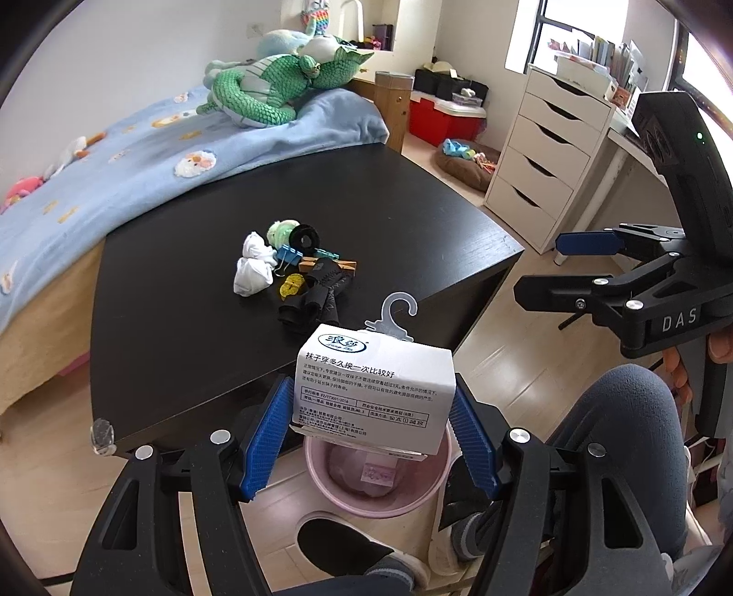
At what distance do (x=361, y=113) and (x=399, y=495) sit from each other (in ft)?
2.478

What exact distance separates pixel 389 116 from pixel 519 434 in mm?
626

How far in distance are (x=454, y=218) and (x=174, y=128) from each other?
2.980 feet

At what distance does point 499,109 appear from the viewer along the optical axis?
4.099 feet

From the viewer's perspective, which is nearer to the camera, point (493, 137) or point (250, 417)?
point (250, 417)

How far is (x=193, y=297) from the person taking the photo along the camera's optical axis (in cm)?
26.8

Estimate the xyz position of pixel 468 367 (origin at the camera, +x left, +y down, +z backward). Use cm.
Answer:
(-25.1, 14.5, -67.6)

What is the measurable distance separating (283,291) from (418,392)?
20.0cm

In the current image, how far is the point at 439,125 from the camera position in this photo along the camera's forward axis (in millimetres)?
1356

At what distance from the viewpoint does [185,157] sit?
389 mm

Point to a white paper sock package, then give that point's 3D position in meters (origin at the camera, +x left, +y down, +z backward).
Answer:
(374,390), at (-0.002, 0.030, -0.105)

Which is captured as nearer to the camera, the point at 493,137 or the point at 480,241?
the point at 480,241

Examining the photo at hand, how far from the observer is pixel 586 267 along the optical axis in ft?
3.266

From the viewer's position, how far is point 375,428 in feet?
0.353

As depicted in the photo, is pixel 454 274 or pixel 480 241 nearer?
pixel 454 274

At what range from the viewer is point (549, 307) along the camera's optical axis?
0.115 m

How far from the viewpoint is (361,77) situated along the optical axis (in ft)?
1.779

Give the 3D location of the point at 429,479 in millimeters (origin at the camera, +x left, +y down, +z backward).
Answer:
(-91, 258, -369)

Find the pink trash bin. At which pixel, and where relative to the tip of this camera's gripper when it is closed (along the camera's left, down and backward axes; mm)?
(426, 486), offset (-84, 226, -224)

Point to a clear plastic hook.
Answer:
(386, 319)
